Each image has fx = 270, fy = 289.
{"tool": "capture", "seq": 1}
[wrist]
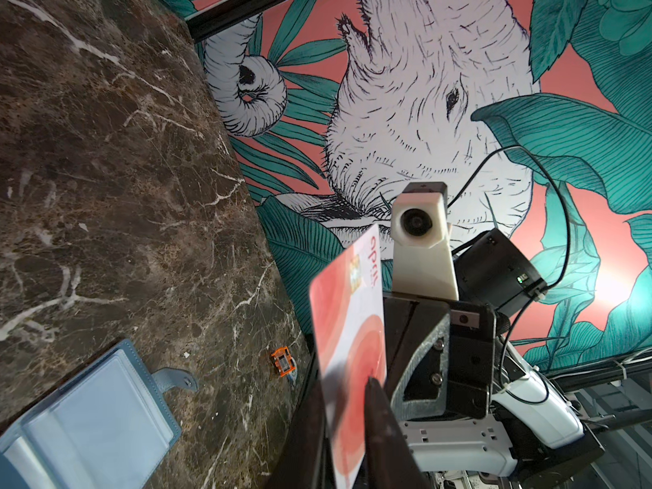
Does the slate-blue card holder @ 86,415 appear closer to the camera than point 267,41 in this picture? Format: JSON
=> {"value": true}
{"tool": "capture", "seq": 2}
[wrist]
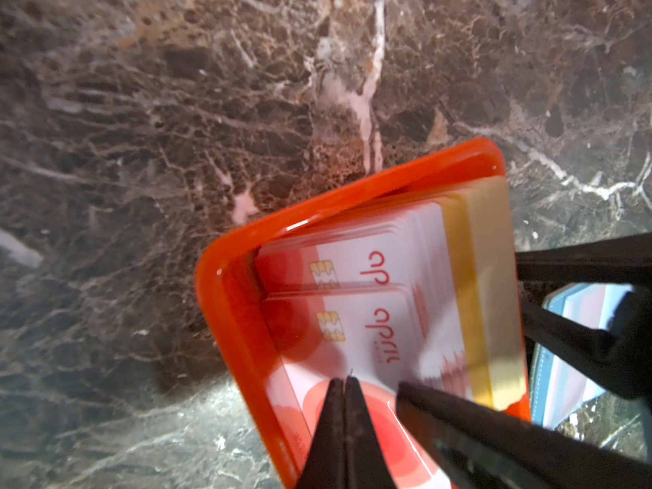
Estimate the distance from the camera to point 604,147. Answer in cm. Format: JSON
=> {"value_cm": 16.8}
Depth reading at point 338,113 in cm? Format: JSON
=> {"value_cm": 10.5}
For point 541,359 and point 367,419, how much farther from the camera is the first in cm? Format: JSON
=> {"value_cm": 8.3}
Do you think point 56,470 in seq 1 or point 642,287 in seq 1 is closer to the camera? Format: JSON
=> {"value": "point 56,470 in seq 1"}
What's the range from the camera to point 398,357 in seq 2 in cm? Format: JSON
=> {"value_cm": 8.7}
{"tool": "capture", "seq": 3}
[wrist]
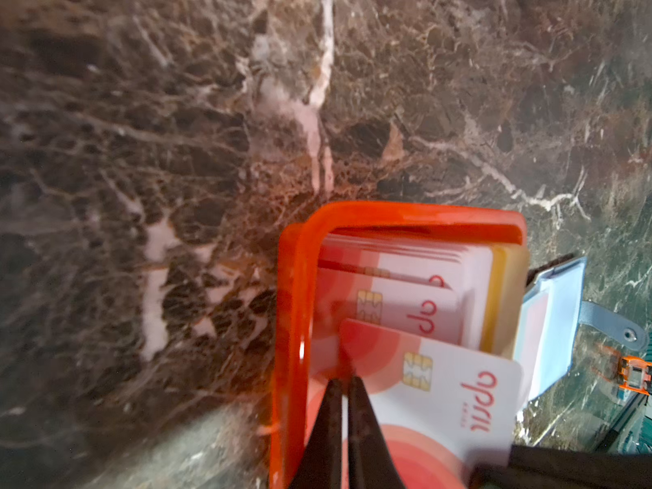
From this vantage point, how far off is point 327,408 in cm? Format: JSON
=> {"value_cm": 7.9}
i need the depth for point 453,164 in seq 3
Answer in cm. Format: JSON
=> {"value_cm": 13.4}
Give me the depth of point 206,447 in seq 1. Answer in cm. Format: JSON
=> {"value_cm": 31.4}
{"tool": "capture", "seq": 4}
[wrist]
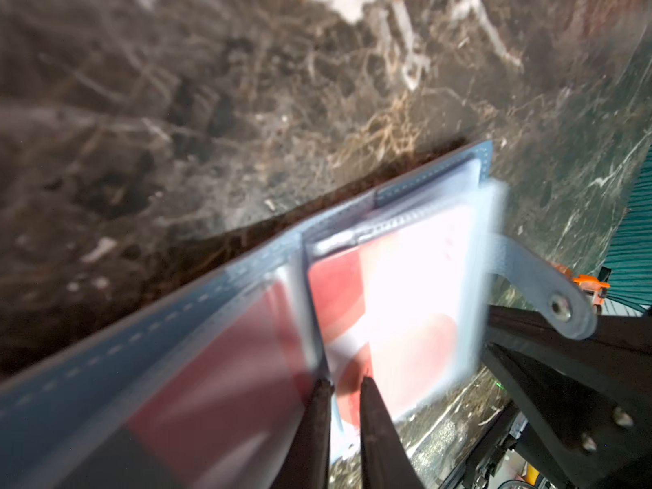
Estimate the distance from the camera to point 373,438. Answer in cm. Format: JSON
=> {"value_cm": 6.8}
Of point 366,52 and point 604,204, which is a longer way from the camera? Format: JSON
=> {"value": "point 604,204"}
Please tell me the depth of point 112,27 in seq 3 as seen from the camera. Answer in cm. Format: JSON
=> {"value_cm": 6.8}
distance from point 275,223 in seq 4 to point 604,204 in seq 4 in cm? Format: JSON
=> {"value_cm": 35.9}
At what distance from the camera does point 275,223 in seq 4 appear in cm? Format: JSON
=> {"value_cm": 6.8}
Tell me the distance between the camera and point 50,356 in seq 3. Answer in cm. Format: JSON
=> {"value_cm": 7.6}
